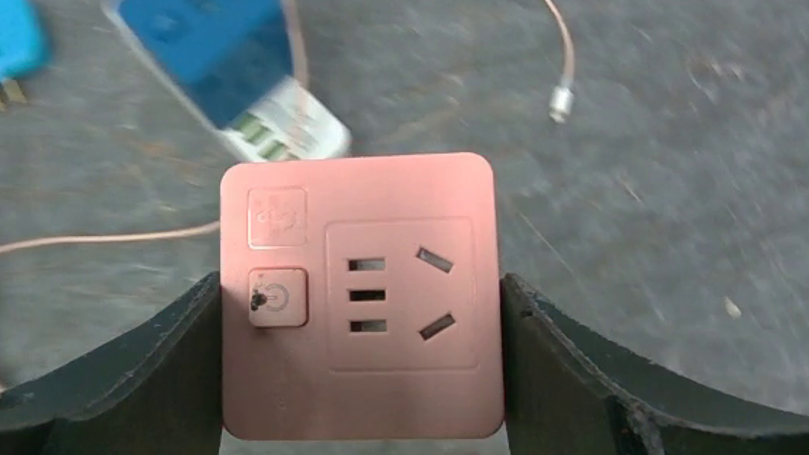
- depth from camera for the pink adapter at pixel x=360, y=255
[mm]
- Estimated at 130 mm.
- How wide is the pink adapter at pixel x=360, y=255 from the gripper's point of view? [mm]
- Somewhere near 57 mm.
